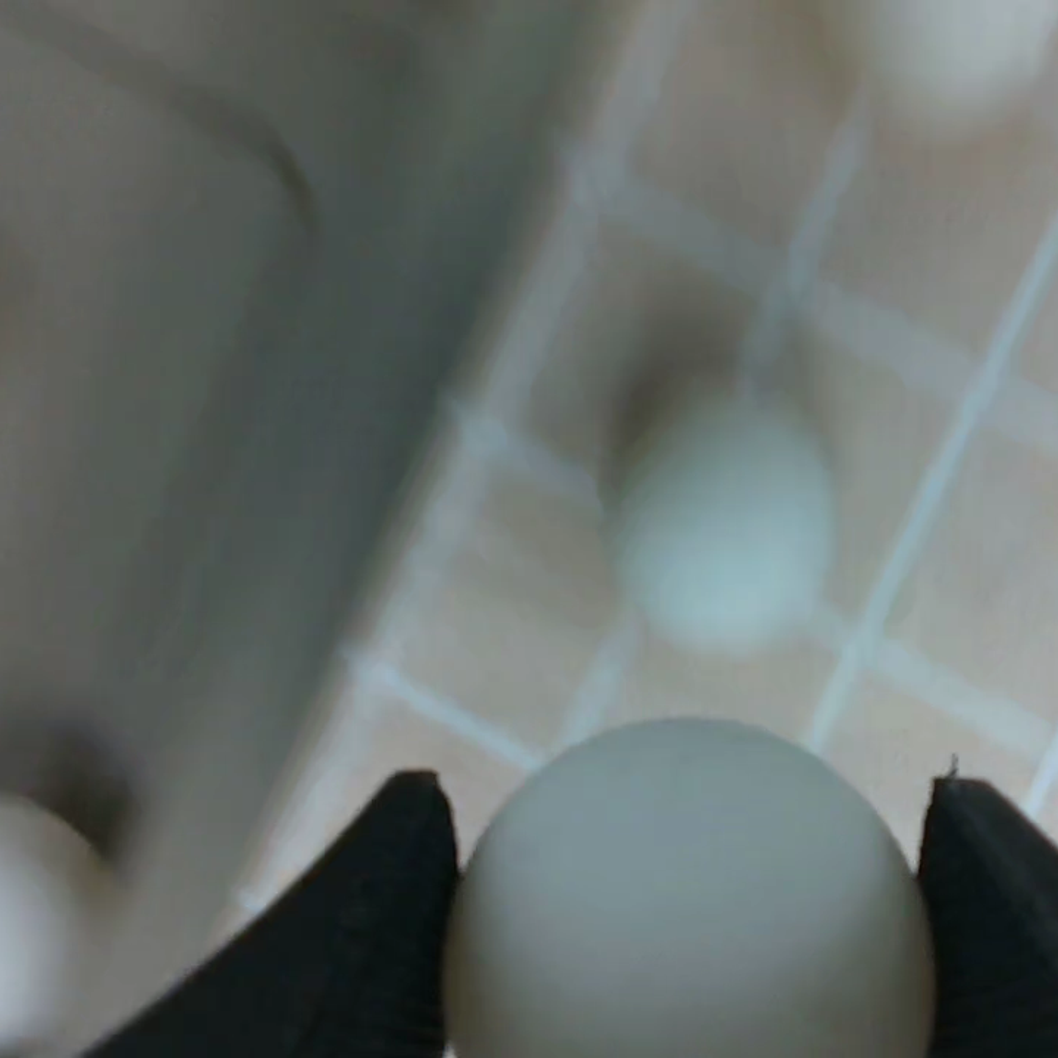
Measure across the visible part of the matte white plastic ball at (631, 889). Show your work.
True size: about 3.6 cm
Opposite edges: (460, 889), (917, 889)
Apparent size = 917 - 460 = 457 px
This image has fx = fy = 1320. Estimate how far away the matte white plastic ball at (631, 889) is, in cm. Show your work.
Distance = focal length * true size / apparent size = 1320 * 3.6 / 457 = 10.4 cm
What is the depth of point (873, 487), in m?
0.23
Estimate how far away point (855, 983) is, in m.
0.10
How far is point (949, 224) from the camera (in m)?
0.23
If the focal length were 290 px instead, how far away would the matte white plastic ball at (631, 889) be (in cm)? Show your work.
Distance = focal length * true size / apparent size = 290 * 3.6 / 457 = 2.3 cm
